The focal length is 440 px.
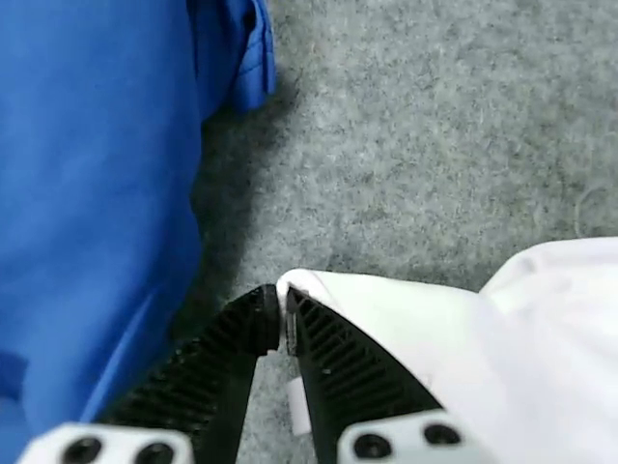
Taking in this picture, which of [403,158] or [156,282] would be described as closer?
[156,282]

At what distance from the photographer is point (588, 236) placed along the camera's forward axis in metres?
0.14

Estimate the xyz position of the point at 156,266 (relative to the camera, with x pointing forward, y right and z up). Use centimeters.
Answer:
(10.9, -3.5, -1.0)

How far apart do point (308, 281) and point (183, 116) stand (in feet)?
0.19

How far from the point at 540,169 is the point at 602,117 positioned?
2.7 cm

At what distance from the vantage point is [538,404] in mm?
124

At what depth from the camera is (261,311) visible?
0.379ft

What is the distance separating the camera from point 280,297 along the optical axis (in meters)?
0.13

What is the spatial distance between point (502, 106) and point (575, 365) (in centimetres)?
8.2

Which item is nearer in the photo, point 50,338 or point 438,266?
point 50,338

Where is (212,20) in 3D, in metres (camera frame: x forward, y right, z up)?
(0.124, -0.024, 0.058)

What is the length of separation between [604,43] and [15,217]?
0.18m

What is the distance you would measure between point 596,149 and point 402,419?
0.12 m

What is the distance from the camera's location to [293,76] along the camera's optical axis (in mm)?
152

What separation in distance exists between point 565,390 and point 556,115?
8.5cm

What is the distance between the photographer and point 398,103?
5.83 inches

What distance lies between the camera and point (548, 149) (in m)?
0.14

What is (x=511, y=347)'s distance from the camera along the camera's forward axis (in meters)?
0.13

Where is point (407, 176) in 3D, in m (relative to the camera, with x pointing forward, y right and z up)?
(0.145, 0.036, 0.016)

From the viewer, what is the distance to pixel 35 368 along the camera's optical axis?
0.360 ft

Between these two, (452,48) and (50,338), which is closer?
(50,338)
